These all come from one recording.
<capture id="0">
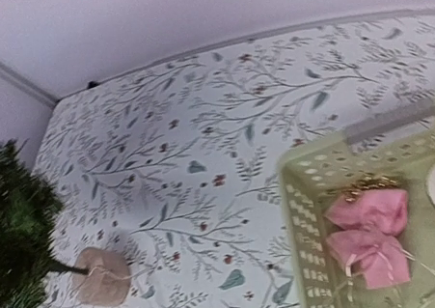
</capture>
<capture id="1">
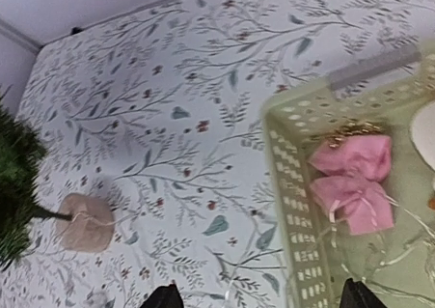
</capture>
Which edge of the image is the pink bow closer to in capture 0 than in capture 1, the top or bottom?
bottom

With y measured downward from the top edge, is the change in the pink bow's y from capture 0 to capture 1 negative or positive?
negative

